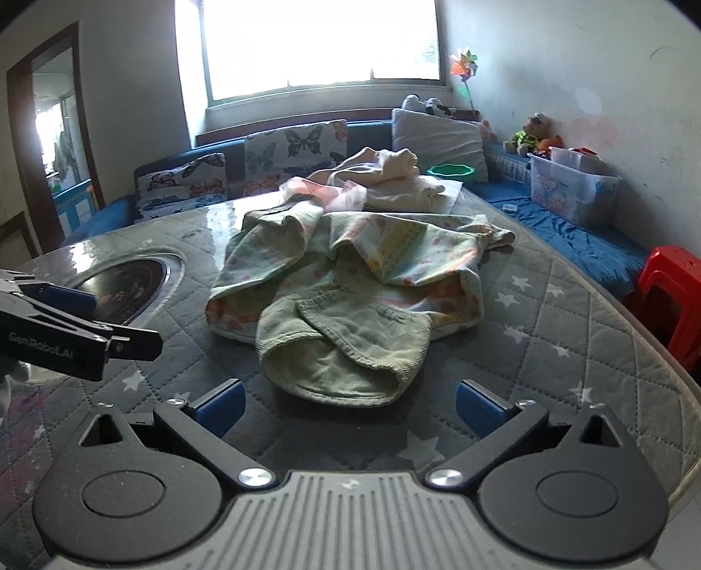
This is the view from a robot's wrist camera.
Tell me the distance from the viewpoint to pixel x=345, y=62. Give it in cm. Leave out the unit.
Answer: 223.0
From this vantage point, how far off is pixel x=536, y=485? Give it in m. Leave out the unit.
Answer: 0.048
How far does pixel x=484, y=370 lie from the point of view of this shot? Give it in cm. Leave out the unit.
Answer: 21.0
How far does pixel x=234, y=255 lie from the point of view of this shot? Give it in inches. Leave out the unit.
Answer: 12.5
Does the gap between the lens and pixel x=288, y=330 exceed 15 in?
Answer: no
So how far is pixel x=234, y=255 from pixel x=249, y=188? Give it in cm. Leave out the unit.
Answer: 162.9
